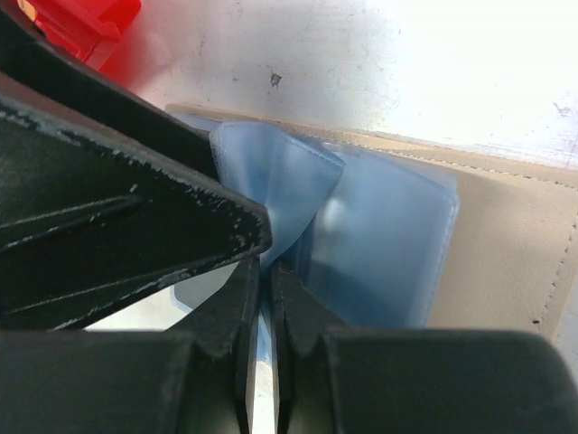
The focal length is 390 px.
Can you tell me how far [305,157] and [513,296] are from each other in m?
0.070

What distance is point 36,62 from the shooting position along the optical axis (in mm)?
107

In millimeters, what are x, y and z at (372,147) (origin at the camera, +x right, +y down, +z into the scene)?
(25, -21, 121)

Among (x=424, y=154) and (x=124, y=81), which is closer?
(x=424, y=154)

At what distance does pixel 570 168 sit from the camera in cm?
9.1

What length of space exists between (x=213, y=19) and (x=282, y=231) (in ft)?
0.290

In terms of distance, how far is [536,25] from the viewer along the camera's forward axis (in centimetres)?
8.9

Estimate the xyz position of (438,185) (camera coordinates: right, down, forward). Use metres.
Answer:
(0.041, -0.009, 0.109)

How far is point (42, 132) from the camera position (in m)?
0.078

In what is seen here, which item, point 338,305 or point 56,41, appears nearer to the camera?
point 338,305

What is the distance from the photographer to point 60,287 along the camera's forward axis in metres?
0.094

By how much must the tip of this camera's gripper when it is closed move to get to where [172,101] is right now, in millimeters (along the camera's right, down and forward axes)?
(-45, -71, 30)

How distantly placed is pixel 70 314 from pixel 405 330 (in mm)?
87

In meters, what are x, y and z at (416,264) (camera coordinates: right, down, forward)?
(0.036, 0.013, 0.113)

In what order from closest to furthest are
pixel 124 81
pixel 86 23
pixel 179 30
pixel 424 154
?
pixel 424 154, pixel 86 23, pixel 179 30, pixel 124 81

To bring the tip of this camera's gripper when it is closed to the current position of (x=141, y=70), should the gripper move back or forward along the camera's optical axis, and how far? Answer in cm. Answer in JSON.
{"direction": "forward", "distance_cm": 4.0}

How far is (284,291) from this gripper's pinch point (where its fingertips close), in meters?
0.044

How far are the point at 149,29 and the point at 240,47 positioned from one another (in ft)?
0.201

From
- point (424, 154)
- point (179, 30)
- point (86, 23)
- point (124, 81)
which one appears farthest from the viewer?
point (124, 81)

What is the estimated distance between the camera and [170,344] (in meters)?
0.036

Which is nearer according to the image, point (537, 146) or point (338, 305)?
point (537, 146)

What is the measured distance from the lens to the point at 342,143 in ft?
0.415

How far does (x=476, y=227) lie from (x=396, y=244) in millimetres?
21

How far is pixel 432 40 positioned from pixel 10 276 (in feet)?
0.394

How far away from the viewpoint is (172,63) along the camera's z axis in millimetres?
172

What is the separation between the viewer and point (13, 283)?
0.089m

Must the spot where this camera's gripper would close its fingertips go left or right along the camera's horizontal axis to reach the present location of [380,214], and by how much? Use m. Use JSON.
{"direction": "right", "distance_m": 0.036}
